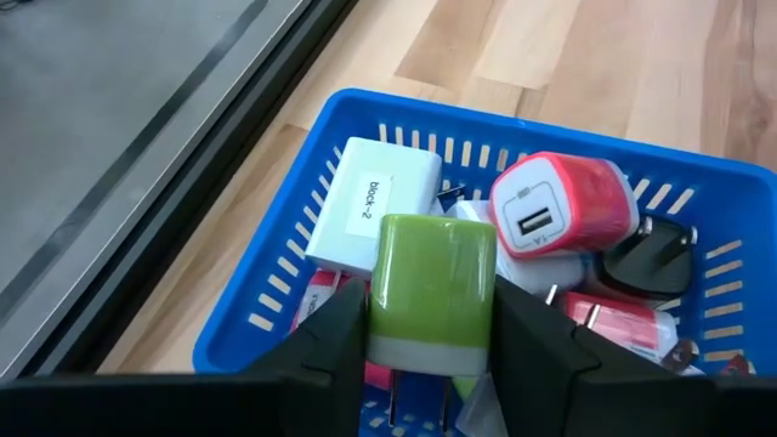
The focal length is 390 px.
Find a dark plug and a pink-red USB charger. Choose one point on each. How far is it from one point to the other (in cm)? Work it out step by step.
Dark plug: pixel (651, 254), depth ≈ 12.9 cm
Pink-red USB charger: pixel (561, 209), depth ≈ 11.1 cm
Difference across the image ≈ 4.0 cm
Depth difference = 12.9 - 11.1 = 1.8 cm
Distance = sqrt(difference across the image^2 + depth difference^2) = sqrt(4.0^2 + 1.8^2) = 4.4 cm
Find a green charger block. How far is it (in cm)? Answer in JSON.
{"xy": [432, 291], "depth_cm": 8.2}
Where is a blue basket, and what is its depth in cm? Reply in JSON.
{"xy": [291, 285], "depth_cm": 13.9}
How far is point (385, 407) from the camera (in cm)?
14.8
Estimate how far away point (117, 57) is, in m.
1.340
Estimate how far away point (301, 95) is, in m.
0.230
